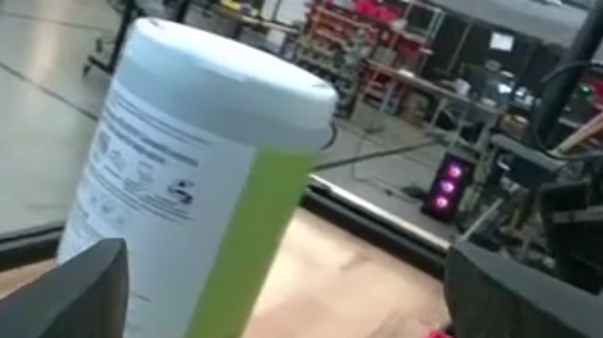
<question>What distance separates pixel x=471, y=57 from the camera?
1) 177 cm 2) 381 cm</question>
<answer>2</answer>
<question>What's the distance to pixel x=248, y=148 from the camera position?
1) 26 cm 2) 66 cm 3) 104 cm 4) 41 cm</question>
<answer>1</answer>
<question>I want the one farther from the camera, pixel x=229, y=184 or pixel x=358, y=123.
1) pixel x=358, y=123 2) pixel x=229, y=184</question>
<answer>1</answer>
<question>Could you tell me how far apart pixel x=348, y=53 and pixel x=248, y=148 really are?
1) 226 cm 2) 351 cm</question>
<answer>2</answer>
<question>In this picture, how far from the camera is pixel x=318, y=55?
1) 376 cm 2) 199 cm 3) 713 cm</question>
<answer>1</answer>
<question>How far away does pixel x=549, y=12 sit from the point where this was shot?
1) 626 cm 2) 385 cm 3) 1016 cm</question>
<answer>2</answer>
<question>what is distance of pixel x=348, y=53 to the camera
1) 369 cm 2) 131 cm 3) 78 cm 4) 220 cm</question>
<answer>1</answer>
